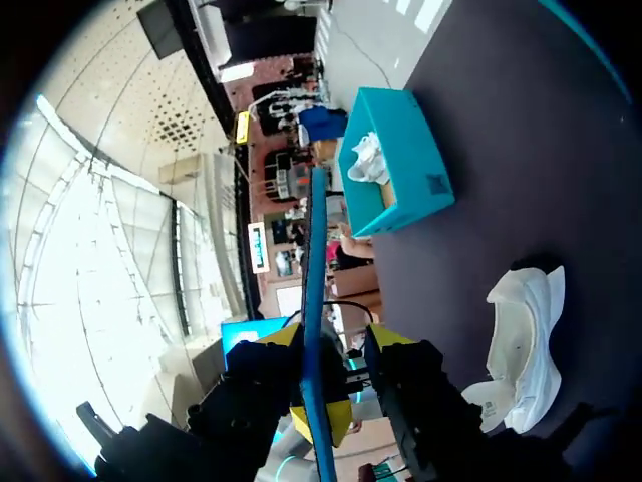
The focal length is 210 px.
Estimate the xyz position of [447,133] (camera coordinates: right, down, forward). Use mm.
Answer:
(227, -230, 337)

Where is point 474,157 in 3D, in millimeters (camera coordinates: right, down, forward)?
(247, -159, 289)

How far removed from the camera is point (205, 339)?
483.2 cm

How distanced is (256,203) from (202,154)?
8.398ft

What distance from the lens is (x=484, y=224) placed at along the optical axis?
307 mm

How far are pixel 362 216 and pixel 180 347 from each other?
583.3 centimetres

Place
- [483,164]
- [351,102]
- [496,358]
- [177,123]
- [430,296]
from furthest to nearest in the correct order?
[177,123], [351,102], [430,296], [483,164], [496,358]

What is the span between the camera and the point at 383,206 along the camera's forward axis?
72.9 centimetres

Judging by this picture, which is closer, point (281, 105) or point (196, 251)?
point (281, 105)

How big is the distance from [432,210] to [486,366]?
0.36m

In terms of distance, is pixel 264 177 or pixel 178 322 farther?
pixel 264 177

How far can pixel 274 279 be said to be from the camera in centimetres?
673.5

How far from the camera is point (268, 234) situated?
22.181ft

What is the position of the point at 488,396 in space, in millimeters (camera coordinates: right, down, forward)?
(198, 193, 166)

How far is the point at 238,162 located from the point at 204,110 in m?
2.27

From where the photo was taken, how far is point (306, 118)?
9.732ft

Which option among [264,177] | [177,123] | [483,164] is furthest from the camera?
[264,177]

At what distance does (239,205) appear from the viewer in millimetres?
6587

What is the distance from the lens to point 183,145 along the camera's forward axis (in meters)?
4.75

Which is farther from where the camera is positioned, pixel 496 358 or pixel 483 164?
pixel 483 164

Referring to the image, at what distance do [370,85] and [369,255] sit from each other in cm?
209.5

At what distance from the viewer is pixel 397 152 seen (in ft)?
1.18

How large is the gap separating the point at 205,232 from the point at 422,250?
21.055ft
